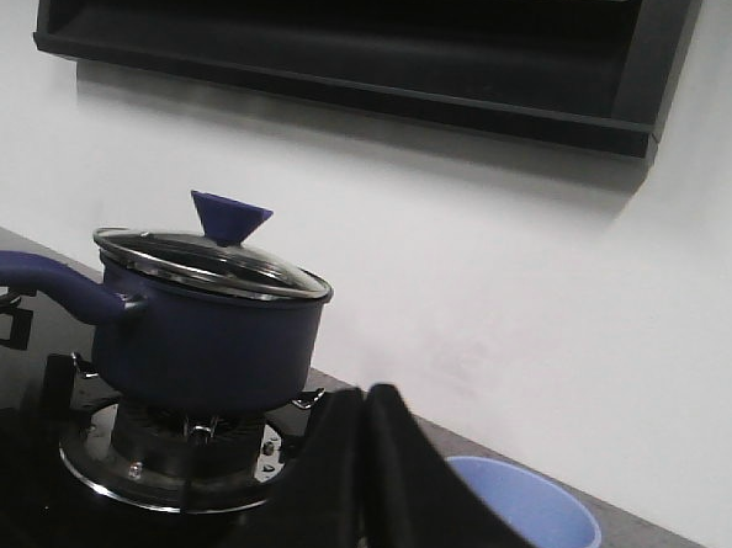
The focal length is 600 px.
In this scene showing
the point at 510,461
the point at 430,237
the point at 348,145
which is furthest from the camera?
the point at 348,145

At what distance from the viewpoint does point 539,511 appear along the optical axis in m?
0.34

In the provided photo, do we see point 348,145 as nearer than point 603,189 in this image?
No

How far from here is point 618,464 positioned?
0.56 metres

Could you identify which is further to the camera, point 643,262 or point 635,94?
point 643,262

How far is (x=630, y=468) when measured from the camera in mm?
559

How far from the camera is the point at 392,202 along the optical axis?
2.231ft

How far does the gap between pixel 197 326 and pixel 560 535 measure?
9.67 inches

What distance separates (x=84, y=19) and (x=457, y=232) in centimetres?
68.0

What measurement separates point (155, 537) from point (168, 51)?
65.4cm

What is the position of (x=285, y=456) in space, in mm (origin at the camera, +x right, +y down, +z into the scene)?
(-64, 144, 480)

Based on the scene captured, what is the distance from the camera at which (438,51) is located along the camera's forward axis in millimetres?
605

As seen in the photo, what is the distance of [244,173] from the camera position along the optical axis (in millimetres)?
799

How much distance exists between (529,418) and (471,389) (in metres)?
0.07

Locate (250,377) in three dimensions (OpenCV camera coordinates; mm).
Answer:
(-79, 71, 413)

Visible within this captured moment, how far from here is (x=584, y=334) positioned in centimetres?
57.6

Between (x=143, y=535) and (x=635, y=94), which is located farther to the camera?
(x=635, y=94)

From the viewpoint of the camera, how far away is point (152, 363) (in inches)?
15.52

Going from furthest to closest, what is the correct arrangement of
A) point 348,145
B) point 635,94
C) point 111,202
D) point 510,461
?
1. point 111,202
2. point 348,145
3. point 510,461
4. point 635,94

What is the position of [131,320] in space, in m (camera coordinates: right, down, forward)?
(-0.148, 0.030, 0.385)

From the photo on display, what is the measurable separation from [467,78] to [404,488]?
22.21 inches

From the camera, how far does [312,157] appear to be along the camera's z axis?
0.74 m

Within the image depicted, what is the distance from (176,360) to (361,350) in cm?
33.9
